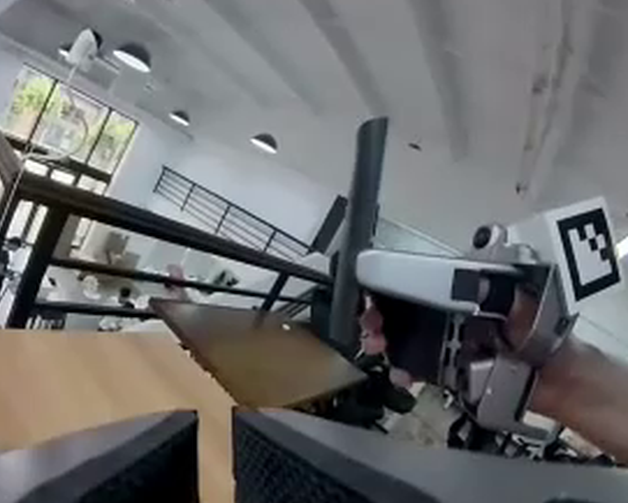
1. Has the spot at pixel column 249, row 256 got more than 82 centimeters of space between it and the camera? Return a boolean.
True
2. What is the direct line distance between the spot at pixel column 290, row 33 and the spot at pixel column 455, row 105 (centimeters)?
About 235.9 centimeters
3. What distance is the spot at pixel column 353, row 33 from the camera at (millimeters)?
About 3955 millimeters
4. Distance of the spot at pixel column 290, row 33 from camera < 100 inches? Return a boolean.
False
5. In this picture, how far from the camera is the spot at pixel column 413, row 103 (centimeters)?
About 489.8 centimeters
